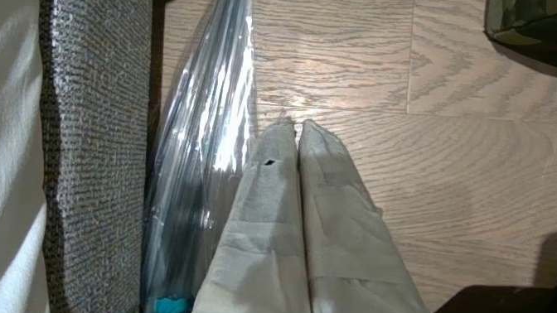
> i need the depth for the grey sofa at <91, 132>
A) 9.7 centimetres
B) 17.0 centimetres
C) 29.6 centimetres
C) 29.6 centimetres
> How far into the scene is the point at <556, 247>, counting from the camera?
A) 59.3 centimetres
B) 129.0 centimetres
A) 59.3 centimetres
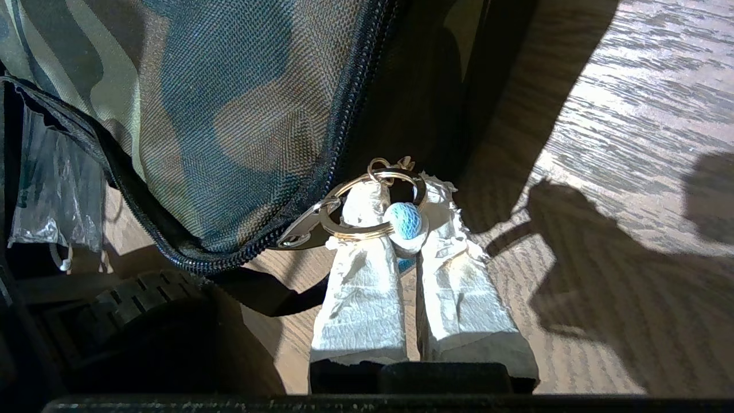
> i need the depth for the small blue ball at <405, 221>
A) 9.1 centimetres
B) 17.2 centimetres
A) 9.1 centimetres
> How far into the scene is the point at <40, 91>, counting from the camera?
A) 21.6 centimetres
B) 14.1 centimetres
A) 21.6 centimetres
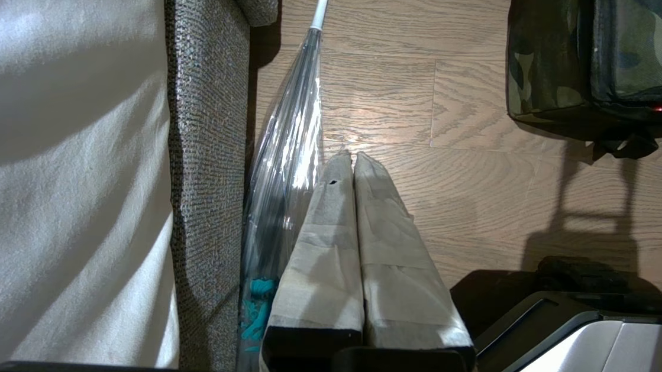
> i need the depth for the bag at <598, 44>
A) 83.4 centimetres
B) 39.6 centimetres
B) 39.6 centimetres
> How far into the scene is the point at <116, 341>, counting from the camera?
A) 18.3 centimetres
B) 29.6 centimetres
A) 18.3 centimetres
